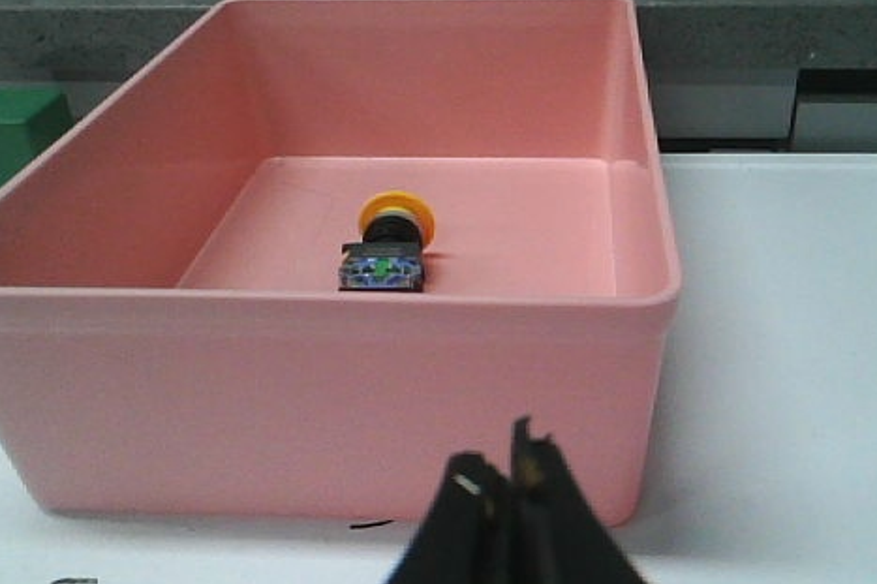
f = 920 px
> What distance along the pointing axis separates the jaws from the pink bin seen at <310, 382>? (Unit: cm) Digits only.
15.9
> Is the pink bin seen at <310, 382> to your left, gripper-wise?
yes
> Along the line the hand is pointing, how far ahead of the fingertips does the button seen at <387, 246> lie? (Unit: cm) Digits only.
30.6
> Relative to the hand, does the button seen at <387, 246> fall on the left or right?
left
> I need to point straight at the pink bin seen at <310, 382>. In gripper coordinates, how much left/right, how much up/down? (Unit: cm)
6.0 to the left, 6.4 down
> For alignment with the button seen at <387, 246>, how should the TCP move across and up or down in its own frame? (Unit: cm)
5.2 to the left, 7.0 down
